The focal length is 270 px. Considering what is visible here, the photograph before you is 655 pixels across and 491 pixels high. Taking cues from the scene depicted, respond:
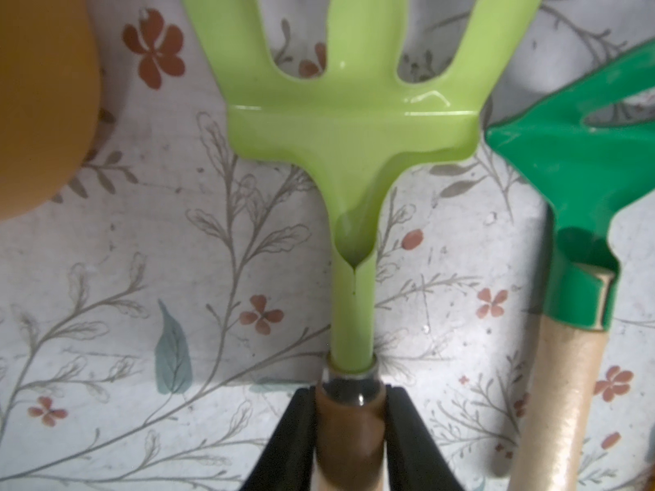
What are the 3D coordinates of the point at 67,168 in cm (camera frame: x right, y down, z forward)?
(-6.6, -1.8, 7.5)

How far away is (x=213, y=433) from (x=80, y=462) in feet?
0.175

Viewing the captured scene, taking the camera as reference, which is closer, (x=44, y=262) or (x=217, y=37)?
(x=217, y=37)

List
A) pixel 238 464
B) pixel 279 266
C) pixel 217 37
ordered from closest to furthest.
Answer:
pixel 217 37, pixel 279 266, pixel 238 464

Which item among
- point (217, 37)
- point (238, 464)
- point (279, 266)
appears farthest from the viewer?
point (238, 464)

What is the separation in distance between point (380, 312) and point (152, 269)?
3.06 inches

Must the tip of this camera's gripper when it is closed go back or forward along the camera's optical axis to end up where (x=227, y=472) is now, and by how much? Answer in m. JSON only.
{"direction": "forward", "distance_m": 0.021}

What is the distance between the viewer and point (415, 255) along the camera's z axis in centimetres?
9.2

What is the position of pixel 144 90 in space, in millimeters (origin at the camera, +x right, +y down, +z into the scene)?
(-51, -41, 81)

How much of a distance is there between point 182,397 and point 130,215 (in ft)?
0.212

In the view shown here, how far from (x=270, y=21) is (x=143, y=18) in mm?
33

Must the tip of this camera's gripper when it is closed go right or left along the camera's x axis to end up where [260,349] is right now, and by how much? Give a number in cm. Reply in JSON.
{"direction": "left", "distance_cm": 3.0}

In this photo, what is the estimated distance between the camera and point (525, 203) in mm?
87

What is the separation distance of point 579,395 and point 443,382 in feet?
0.139

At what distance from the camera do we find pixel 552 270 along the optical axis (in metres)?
0.086

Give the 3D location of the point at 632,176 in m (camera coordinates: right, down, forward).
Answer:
(0.096, -0.020, 0.080)

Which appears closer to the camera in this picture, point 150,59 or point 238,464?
point 150,59

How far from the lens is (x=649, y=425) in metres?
0.111

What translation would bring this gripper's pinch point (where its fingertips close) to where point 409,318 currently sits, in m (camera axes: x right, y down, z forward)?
(0.023, -0.025, 0.003)

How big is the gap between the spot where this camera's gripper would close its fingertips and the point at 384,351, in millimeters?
21

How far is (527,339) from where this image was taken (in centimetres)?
10.1

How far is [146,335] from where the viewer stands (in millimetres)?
100

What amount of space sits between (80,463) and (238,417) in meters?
0.064

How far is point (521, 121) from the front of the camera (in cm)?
7.2

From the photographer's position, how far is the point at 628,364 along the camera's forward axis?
10.4cm

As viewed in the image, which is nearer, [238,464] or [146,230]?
[146,230]

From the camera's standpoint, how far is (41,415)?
0.356 ft
